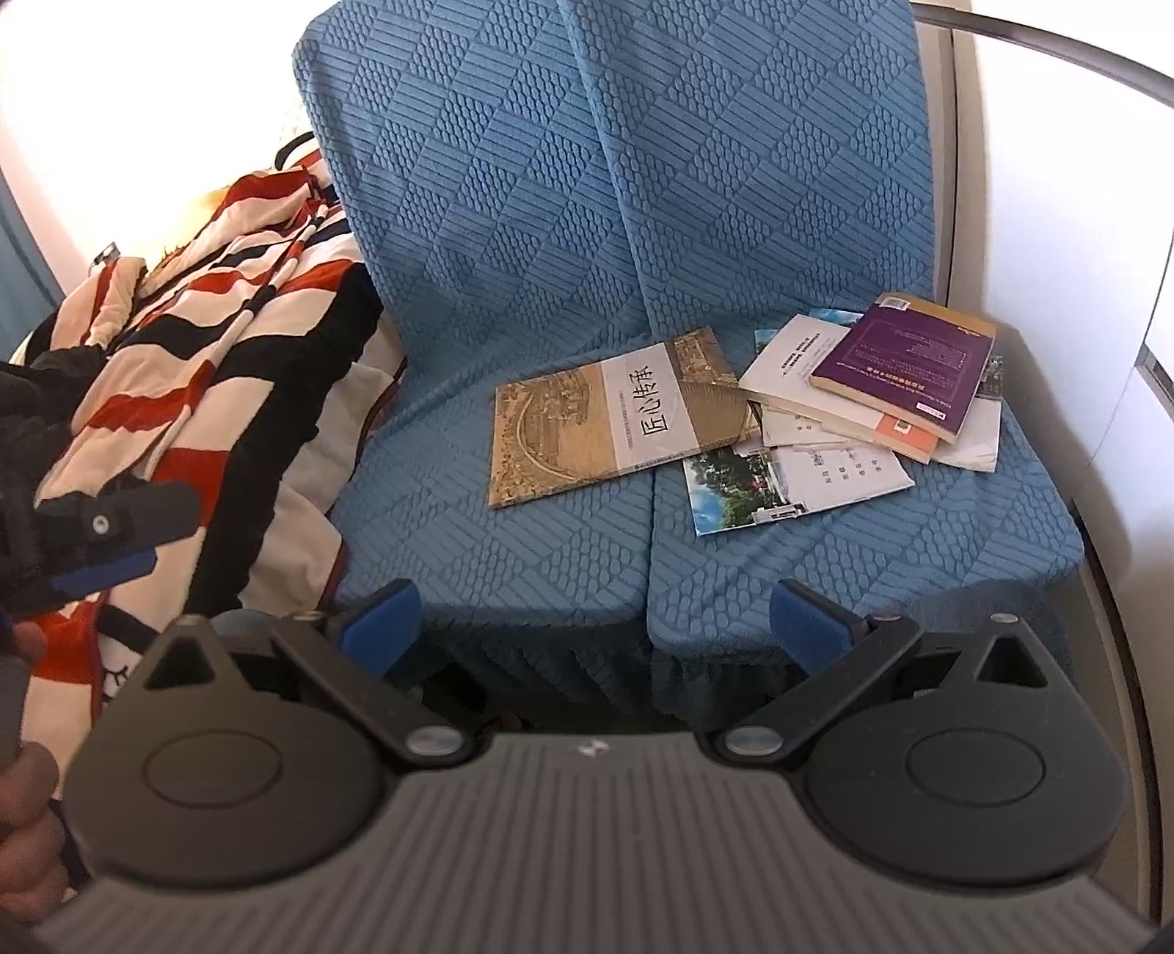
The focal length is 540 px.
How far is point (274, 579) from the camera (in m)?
0.47
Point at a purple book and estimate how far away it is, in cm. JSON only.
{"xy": [910, 359], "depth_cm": 47.5}
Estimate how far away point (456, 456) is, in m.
0.60
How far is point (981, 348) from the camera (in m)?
0.47
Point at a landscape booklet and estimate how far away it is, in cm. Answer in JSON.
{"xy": [642, 409], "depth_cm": 57.0}
